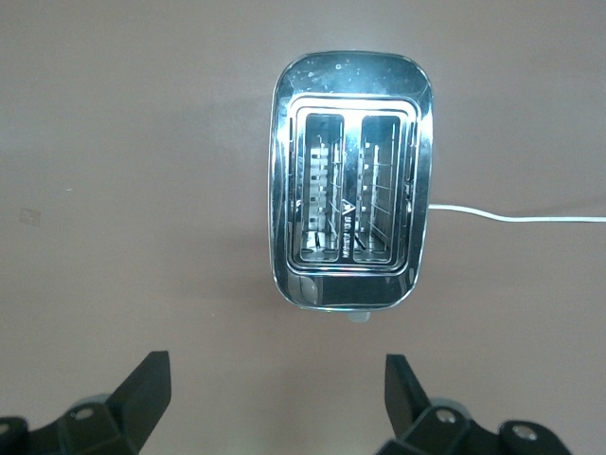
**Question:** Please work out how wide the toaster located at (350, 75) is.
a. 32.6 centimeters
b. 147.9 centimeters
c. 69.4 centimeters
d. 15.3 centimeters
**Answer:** d

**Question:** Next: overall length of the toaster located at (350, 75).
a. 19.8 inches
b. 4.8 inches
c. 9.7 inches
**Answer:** c

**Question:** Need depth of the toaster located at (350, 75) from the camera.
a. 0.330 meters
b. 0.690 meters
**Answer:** a

